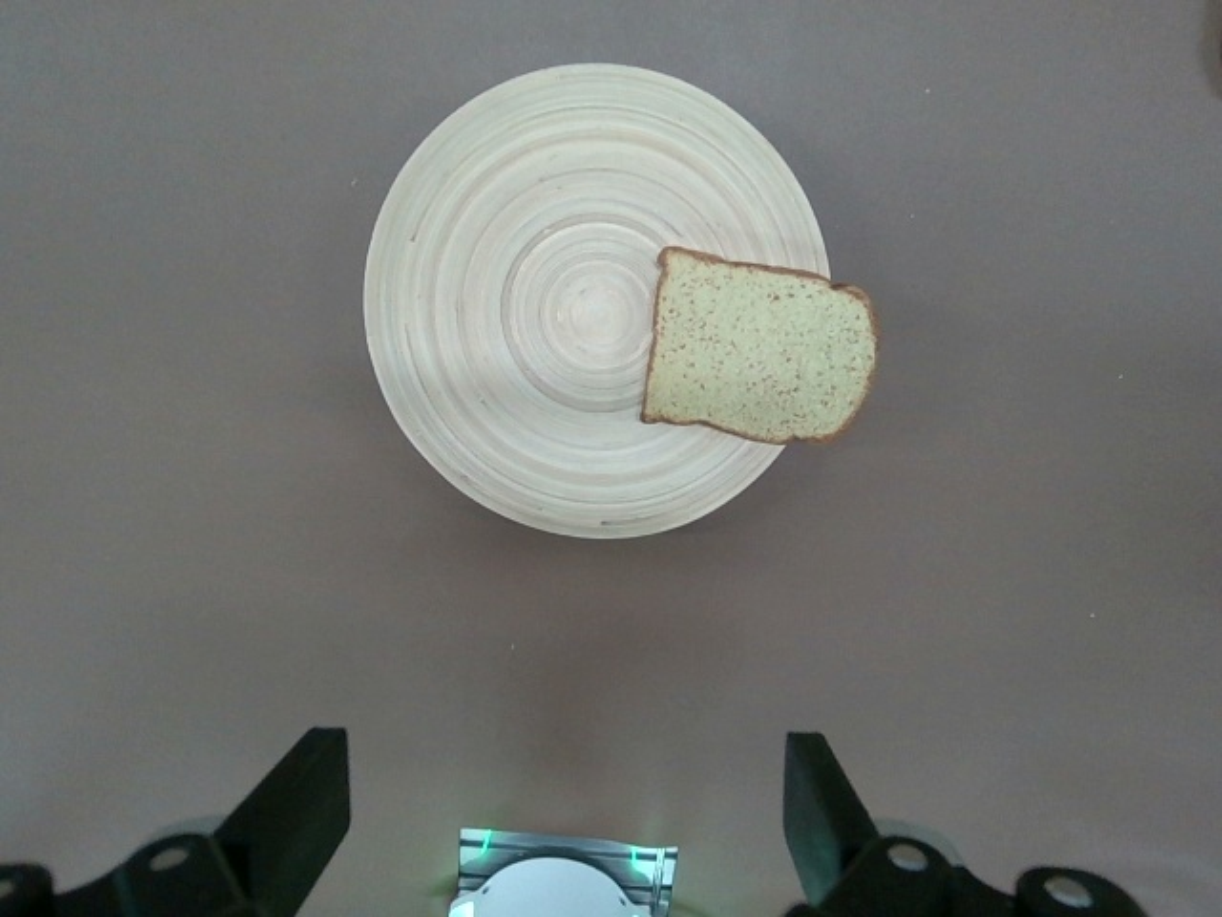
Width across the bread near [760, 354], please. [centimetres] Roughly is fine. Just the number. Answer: 14
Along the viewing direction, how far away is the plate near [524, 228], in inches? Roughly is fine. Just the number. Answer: 19
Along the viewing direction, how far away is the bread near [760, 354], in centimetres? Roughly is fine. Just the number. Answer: 47
